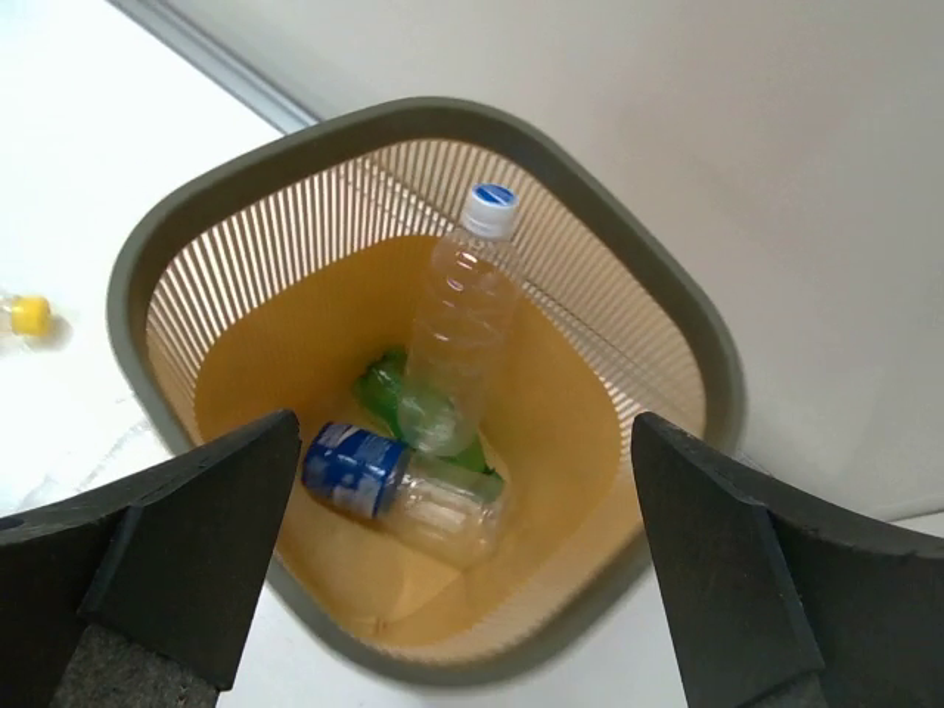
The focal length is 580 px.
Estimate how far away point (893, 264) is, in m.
0.403
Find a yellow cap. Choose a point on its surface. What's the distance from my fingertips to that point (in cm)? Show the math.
Where the fingertips would meet: at (462, 424), depth ~ 14.9 cm
Yellow cap: at (31, 317), depth ~ 47.5 cm
Forward = object depth - fingertip depth = 47.5 - 14.9 = 32.6 cm
Right of the fingertips ~ -37.0 cm
Down from the fingertips ~ -4.6 cm
Straight-line distance = sqrt(forward**2 + right**2 + down**2) = sqrt(32.6**2 + (-37.0)**2 + (-4.6)**2) = 49.5 cm
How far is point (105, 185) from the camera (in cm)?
57.7
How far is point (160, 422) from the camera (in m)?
0.211
